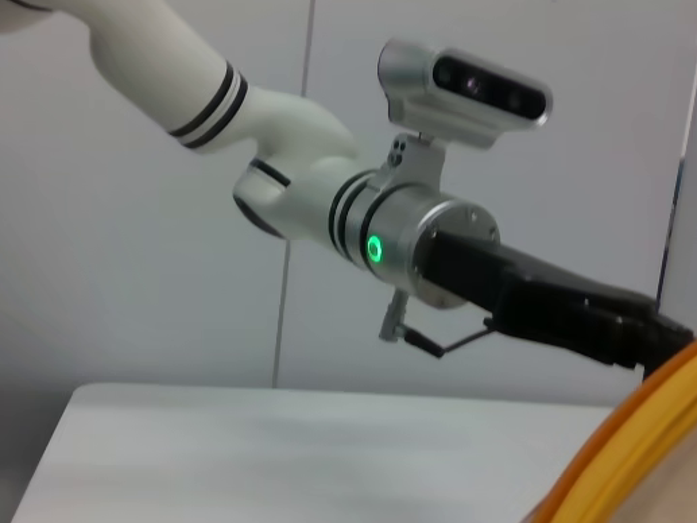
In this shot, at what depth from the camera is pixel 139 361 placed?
82.8cm

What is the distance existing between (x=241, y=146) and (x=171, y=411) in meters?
0.27

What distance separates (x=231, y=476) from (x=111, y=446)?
0.11 meters

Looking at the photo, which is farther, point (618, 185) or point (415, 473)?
point (618, 185)

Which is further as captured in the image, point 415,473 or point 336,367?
point 336,367

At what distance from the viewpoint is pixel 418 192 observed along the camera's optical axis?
47.9 centimetres

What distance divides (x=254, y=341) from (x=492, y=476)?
287 millimetres

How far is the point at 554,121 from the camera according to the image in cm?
89.4

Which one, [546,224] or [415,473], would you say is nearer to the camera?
[415,473]

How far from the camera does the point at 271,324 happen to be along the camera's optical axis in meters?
0.85

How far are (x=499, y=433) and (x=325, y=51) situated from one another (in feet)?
1.38

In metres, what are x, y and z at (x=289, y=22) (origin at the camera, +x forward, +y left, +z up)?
(0.813, 0.058, 0.235)

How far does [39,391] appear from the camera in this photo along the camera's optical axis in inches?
31.87

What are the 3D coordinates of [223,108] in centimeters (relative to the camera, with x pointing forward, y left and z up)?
(52.5, 8.0, 9.8)

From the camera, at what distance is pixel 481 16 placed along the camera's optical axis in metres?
0.86

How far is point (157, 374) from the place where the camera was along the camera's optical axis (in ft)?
2.74

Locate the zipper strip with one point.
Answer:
[635,477]

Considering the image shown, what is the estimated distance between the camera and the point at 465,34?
2.808ft
